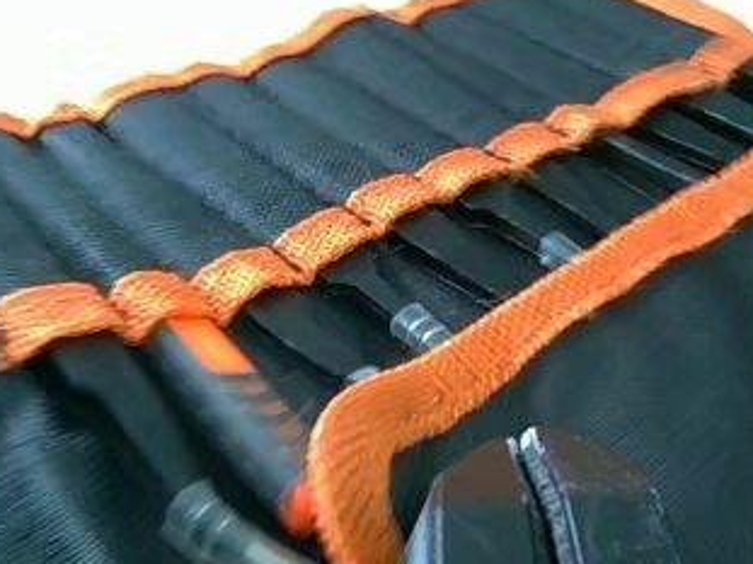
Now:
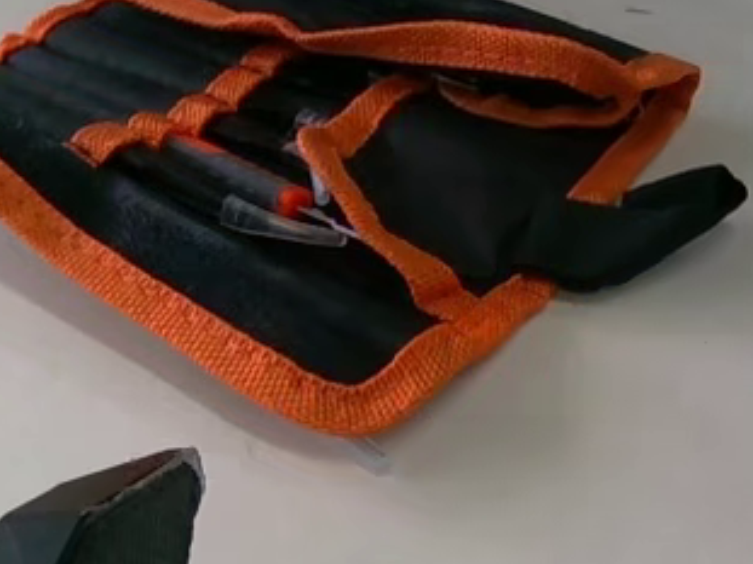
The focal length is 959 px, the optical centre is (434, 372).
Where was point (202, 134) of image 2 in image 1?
[239, 318]
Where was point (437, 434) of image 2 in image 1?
out of view
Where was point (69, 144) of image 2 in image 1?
out of view
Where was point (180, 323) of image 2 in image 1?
out of view
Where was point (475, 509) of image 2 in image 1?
out of view
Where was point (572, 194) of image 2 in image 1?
out of view
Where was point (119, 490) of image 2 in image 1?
on the gripper
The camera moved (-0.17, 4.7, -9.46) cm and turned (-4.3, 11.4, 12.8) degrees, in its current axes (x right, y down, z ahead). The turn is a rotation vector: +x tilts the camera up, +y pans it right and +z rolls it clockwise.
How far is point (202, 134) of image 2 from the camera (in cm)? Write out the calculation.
In image 1: (239, 318)
Lens distortion: small
With the camera's turn undone = (239, 318) rotated by (4.3, -11.4, -12.8) degrees = (13, 310)
Parallax in x = 13 − 202 = -189 px
Pixels from centre = 13 − 434 = -421 px
Depth = (focal length × move right − pixels from centre × move ahead) / parallax = (959 × (-0.17) − (-421) × (-9.46)) / (-189) = (-163.03 − 3982.66) / (-189) = -4145.69 / (-189) = 21.9 cm
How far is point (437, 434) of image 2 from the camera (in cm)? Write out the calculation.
In image 1: out of view, so can't triangulate
Estimated depth ≈ 16.2 cm
